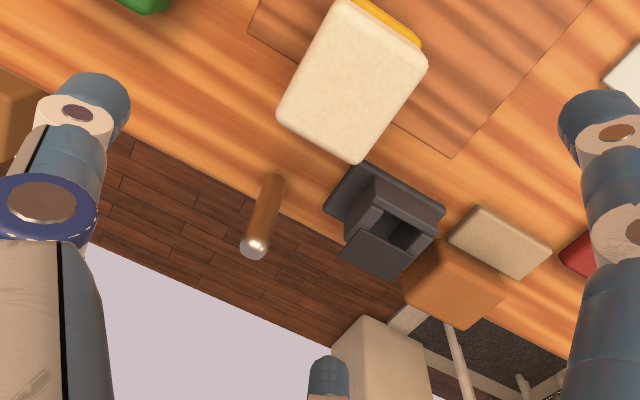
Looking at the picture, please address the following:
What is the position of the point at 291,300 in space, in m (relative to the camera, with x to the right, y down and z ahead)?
(-0.132, 0.465, 1.769)

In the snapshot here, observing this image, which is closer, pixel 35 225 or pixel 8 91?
pixel 35 225

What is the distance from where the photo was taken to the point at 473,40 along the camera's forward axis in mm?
392

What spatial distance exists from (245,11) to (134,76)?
0.15 meters

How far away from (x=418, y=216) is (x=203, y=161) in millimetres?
276

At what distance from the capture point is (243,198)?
149.2 centimetres

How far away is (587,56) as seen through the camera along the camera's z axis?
39.6 centimetres

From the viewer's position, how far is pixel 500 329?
1.74 metres

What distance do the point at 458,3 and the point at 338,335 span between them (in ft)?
5.67

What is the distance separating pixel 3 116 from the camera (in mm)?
1135

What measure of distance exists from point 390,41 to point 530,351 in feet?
6.48

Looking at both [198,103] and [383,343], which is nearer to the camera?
[198,103]

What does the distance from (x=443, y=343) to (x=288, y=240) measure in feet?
3.00

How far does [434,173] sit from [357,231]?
0.13m

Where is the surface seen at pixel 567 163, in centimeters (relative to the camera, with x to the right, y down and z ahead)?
(29.7, -4.4, 45.9)

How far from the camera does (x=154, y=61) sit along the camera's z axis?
427 millimetres

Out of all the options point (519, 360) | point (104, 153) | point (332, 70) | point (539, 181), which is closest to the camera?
point (104, 153)

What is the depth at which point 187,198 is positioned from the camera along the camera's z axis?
59.39 inches

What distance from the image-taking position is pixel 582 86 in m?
0.41

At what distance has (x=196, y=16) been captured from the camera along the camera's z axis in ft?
1.31

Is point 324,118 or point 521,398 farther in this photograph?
point 521,398

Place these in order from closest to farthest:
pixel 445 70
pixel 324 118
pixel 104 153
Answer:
pixel 104 153 < pixel 324 118 < pixel 445 70

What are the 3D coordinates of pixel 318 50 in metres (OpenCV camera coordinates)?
(-0.001, -0.115, 0.294)
